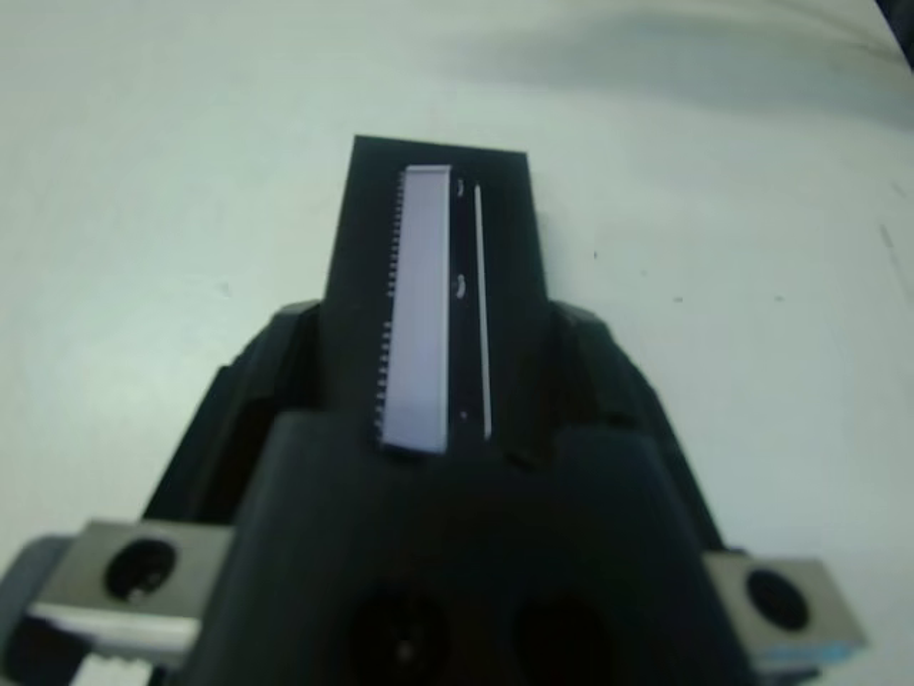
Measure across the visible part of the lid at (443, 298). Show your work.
Actual span ≈ 5.2 cm
Endpoints: (325, 296), (548, 301)
Span in the image = √((548 - 325)² + (301 - 296)²) = 223 px
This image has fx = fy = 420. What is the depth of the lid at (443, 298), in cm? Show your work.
Distance = focal length · actual span / span in the image = 420 · 5.2 / 223 = 9.8 cm
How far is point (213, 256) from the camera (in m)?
0.13
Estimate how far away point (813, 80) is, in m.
0.17
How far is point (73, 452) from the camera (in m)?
0.11
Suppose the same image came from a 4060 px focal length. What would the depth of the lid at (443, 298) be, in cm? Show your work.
Distance = focal length · actual span / span in the image = 4060 · 5.2 / 223 = 94.7 cm
